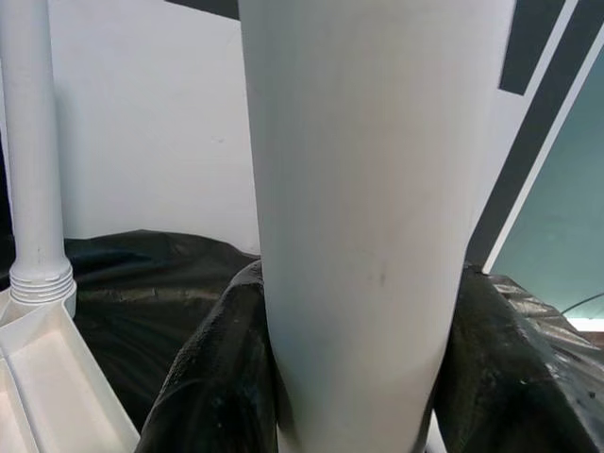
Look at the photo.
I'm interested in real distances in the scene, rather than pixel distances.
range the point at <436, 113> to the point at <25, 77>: 395 millimeters
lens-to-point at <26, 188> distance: 363 millimeters
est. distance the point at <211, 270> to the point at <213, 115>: 214 millimeters
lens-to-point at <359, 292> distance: 56 millimeters
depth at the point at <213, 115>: 497 millimeters
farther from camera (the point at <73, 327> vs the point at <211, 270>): the point at <211, 270>
